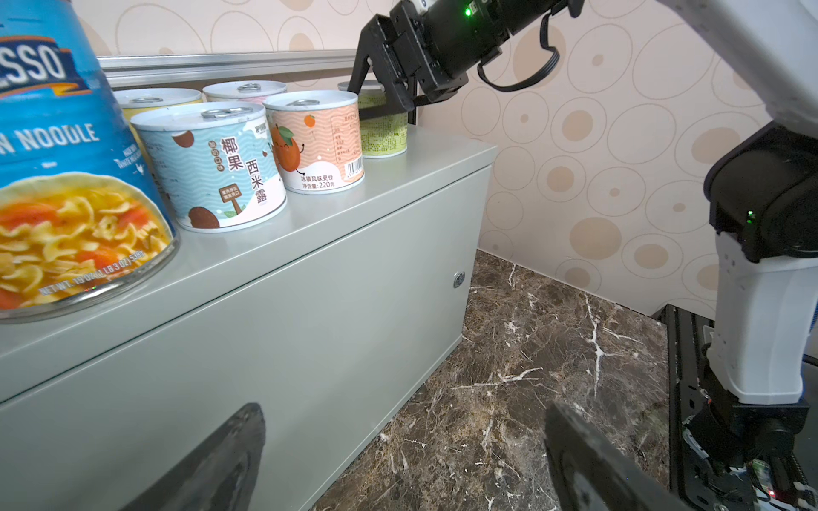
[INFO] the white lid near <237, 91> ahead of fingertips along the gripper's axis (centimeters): 23.6
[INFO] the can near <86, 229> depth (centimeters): 12.3
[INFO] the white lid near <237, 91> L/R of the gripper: left
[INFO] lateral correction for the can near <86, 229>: left
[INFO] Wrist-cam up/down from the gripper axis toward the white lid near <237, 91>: up
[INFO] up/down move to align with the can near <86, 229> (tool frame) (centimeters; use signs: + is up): 4.2
